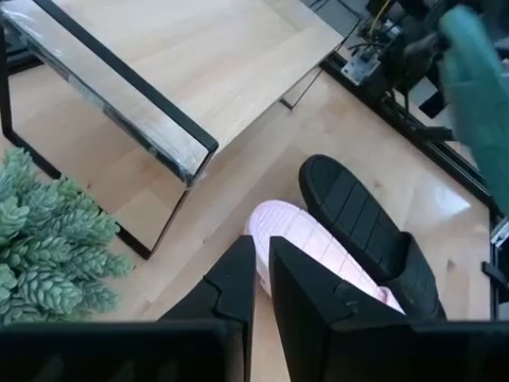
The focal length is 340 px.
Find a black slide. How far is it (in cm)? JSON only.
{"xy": [343, 206], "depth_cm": 41.9}
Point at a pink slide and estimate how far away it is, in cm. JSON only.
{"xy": [279, 219], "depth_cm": 38.7}
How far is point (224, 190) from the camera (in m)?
0.446
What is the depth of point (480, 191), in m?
0.720
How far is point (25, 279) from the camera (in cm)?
18.4
